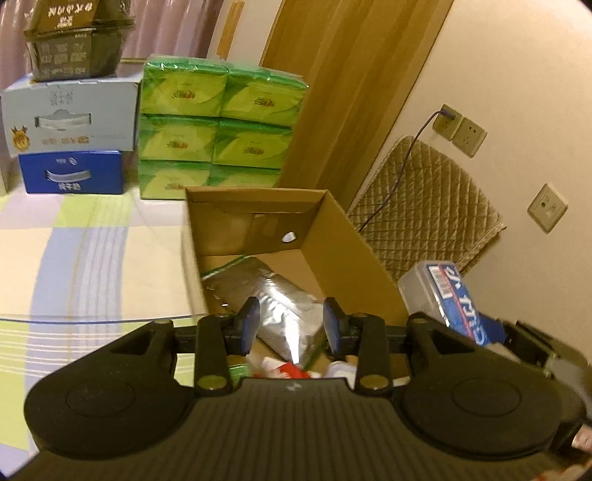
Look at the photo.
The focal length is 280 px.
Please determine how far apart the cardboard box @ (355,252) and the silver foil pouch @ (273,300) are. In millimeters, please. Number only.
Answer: 125
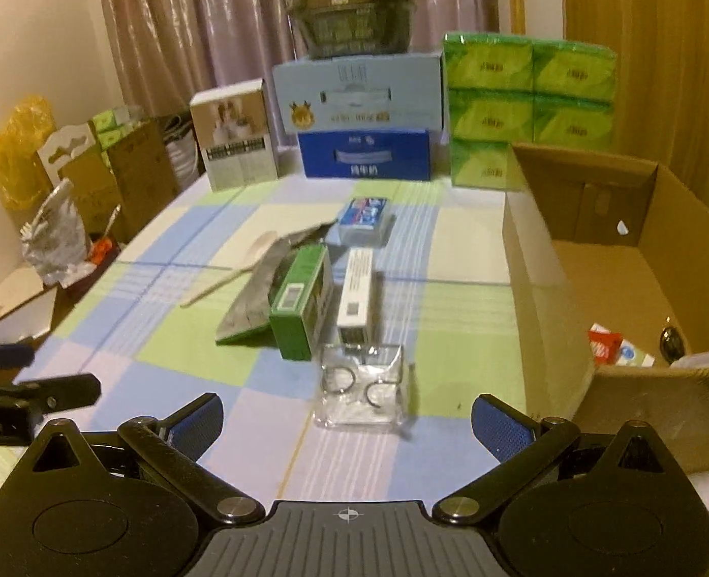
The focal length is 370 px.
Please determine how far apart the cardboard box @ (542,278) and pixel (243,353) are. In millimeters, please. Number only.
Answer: 276
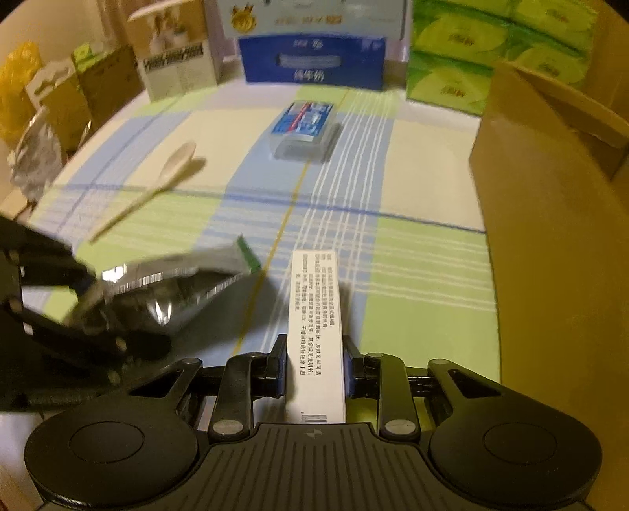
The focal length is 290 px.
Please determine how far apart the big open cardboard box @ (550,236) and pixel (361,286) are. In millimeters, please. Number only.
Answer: 128
